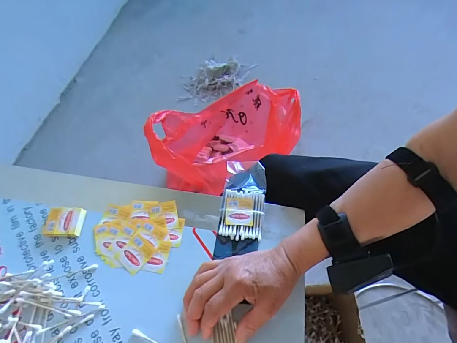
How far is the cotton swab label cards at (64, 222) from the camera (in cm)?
41.0
